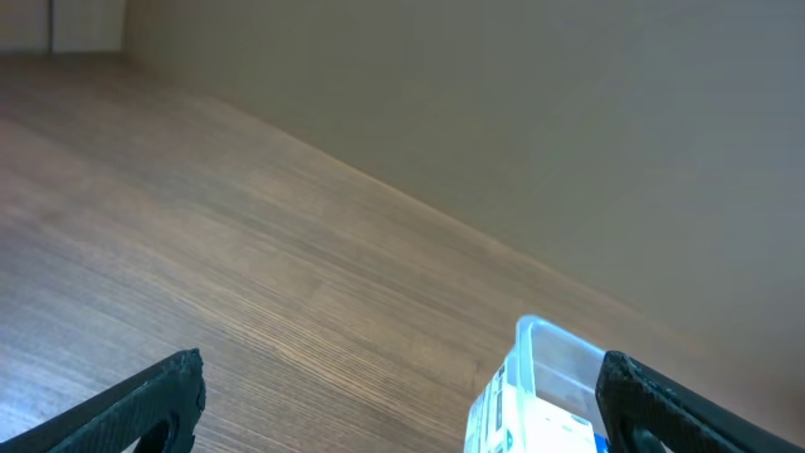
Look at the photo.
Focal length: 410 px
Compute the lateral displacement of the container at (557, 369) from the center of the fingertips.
right 11.8 cm
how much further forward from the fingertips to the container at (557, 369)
16.3 cm
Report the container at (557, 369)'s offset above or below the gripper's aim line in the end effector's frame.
down 16.4 cm
